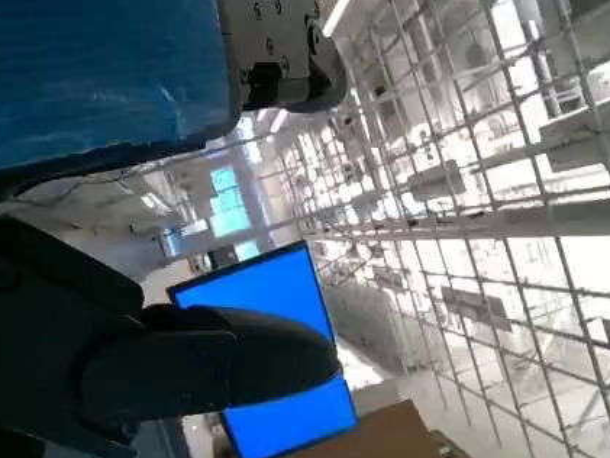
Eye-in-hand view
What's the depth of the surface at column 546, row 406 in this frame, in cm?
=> Close to 422.3 cm.
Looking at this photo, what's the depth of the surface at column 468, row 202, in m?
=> The surface at column 468, row 202 sits about 4.416 m away.
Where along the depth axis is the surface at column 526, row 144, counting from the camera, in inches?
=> About 139.6 in from the camera.
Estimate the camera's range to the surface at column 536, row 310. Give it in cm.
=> Roughly 411.2 cm.
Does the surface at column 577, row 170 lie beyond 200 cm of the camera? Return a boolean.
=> True
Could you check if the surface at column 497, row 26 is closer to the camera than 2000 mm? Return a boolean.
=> False
